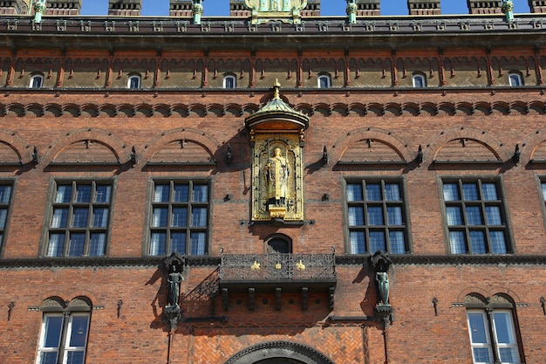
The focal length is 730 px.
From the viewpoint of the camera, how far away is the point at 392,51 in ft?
87.9

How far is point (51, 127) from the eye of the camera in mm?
25688

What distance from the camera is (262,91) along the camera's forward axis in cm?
2634

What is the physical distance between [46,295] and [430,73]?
50.5 ft

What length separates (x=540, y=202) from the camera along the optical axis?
2422 cm

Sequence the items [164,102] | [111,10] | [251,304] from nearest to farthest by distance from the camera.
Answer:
[251,304]
[164,102]
[111,10]

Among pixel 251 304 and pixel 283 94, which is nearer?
pixel 251 304

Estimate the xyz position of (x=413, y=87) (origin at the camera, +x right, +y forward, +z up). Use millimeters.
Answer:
(5072, 26234, 3392)

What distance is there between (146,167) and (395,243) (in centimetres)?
878

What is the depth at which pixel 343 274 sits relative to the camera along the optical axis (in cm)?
2294

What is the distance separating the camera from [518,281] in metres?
22.8

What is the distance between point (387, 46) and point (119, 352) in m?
14.3

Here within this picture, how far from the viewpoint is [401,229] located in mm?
23938

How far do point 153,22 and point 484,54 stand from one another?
42.0ft

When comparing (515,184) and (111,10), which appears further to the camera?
(111,10)

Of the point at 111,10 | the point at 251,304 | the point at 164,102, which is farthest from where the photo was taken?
the point at 111,10

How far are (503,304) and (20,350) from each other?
14713mm

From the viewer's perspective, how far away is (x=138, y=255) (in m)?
23.3

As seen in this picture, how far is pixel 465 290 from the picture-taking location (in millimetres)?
22625

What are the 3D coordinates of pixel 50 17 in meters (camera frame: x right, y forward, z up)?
(-9.17, 29.98, 6.75)

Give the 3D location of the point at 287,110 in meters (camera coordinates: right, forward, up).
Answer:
(0.49, 24.83, 2.44)

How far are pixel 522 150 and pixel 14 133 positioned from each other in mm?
17712
